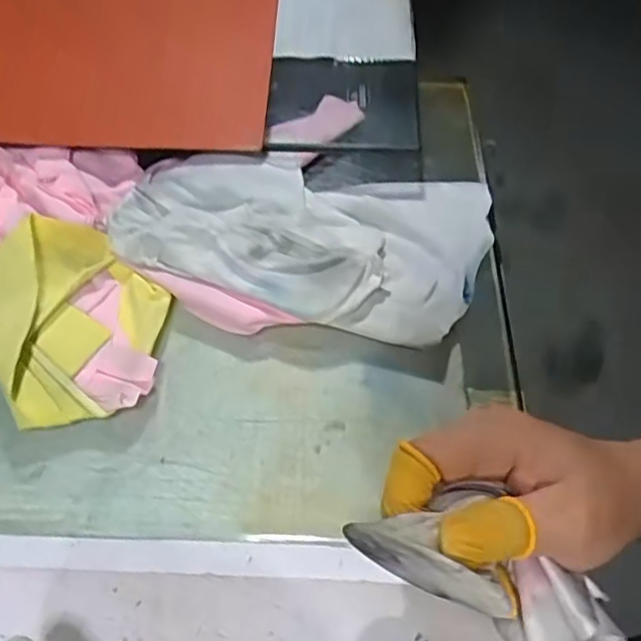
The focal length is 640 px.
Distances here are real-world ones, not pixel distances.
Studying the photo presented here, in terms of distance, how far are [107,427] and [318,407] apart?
0.106 meters

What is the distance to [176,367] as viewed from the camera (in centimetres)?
33.9

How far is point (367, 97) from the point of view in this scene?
1.367ft

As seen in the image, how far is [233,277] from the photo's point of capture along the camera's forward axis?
0.344 meters

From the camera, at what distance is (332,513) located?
296 mm

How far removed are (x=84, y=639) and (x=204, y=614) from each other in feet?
0.161

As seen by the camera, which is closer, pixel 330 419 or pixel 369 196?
pixel 330 419

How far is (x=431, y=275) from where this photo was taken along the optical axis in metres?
0.364

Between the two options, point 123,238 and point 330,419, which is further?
point 123,238

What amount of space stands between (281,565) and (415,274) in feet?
0.566

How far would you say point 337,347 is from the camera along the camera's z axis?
34.2cm

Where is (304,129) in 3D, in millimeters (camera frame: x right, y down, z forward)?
(-11, -128, 430)

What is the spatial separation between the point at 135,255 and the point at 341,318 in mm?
121

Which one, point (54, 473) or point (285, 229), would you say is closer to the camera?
point (54, 473)

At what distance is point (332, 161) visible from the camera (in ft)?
1.366

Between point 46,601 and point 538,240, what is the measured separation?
148.6cm

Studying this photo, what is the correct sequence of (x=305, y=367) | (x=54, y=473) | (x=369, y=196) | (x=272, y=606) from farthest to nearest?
1. (x=369, y=196)
2. (x=305, y=367)
3. (x=54, y=473)
4. (x=272, y=606)

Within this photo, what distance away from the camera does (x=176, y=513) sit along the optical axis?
0.965 ft

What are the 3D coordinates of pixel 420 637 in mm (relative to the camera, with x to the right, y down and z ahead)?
(40, 129, 260)

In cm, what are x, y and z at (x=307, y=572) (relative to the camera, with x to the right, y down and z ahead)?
(-0.6, 10.7, 27.4)

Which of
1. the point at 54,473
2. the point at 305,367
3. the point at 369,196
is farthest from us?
the point at 369,196

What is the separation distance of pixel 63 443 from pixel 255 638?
0.438 ft

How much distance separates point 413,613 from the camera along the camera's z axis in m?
0.264
